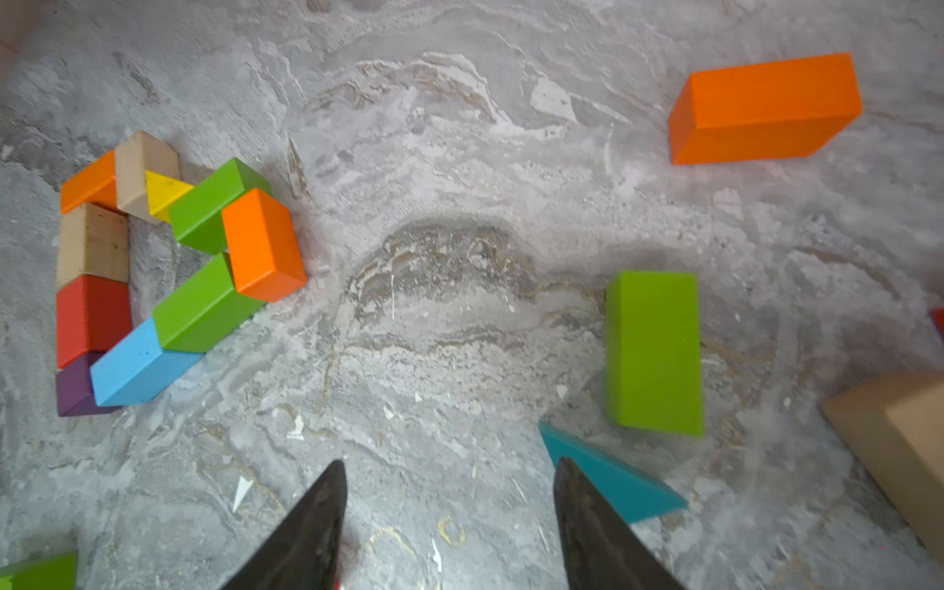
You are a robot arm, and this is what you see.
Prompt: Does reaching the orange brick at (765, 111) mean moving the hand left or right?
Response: right

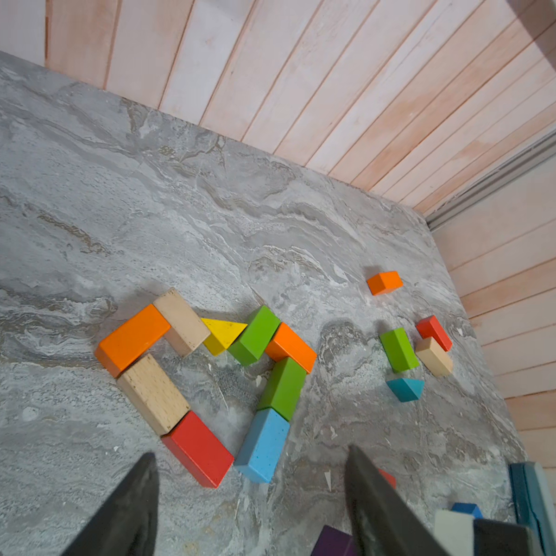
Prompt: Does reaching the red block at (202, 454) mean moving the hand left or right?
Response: left

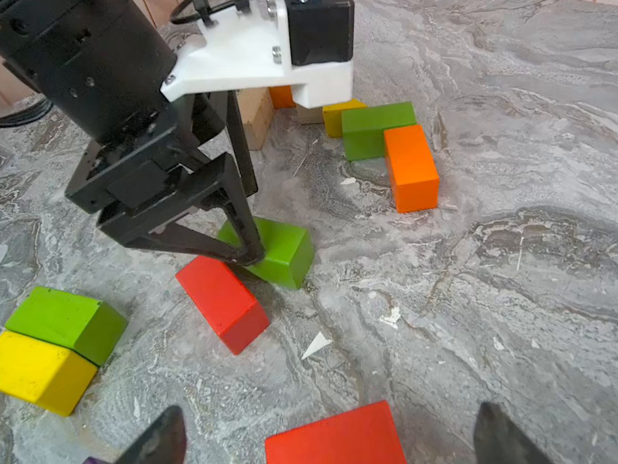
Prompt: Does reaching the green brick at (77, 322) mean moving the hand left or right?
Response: left

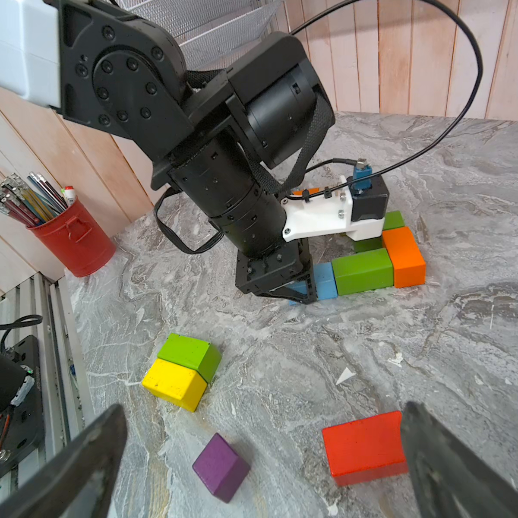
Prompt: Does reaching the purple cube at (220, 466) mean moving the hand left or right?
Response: left

